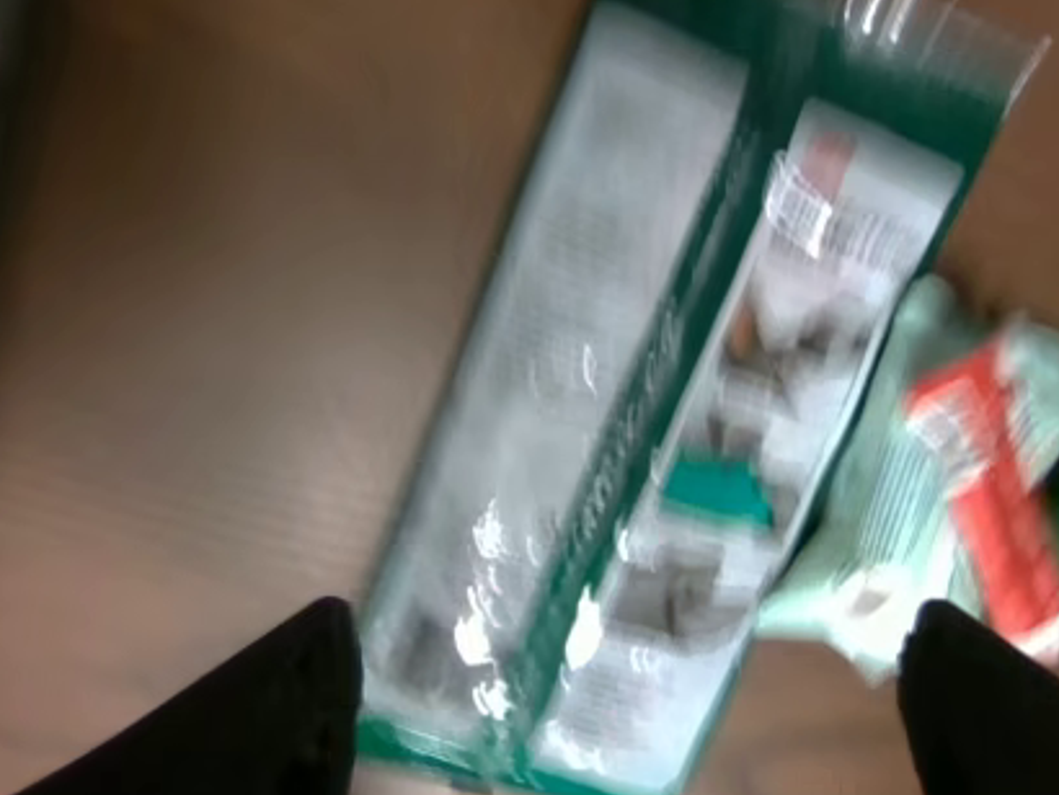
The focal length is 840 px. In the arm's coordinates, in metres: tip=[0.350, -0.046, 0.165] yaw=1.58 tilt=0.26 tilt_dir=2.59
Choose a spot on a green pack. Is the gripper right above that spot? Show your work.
Green pack: at (781, 107)
Where the gripper would land: (542, 324)
Error right in the image ≈ 0.076 m
Error up in the image ≈ 0.068 m
Image right, in the arm's axes = (cos(yaw), sin(yaw)) = (cos(1.58), sin(1.58)) = (-0.009, 1.000)
Image up, in the arm's axes = (-sin(yaw), cos(yaw)) = (-1.000, -0.009)
Move = error right · image right + error up · image up = 0.076 · (-0.009, 1.000) + 0.068 · (-1.000, -0.009) = (-0.069, 0.075) m
Target = tip + move = (0.350, -0.046) + (-0.069, 0.075) = (0.281, 0.029) m
Length of the move = √((-0.069)² + 0.075²) = 0.102 m
Lined up (within 0.02 m)? 0.102 ≥ 0.02, so no
